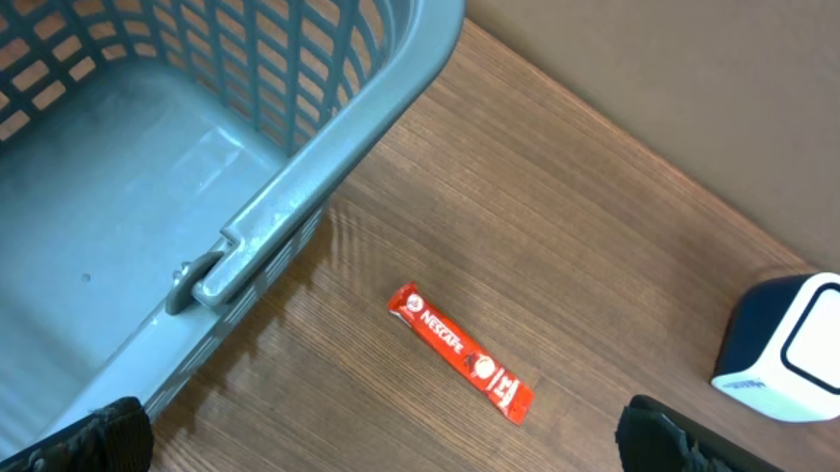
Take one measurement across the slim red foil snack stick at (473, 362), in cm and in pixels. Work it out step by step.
Real span ≈ 15.5 cm
Edges: (397, 292), (525, 410)
Span in the image = √((525 − 397)² + (410 − 292)²) = 174 px
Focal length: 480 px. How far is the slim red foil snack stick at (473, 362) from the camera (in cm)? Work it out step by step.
Distance from the camera = focal length × real span ÷ span in the image = 480 × 15.5 ÷ 174 = 42.8 cm
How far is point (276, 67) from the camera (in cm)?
31.4
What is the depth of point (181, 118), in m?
0.410
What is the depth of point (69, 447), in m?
0.073
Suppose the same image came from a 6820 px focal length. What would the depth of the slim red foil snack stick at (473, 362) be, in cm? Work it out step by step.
Distance from the camera = focal length × real span ÷ span in the image = 6820 × 15.5 ÷ 174 = 607.5 cm
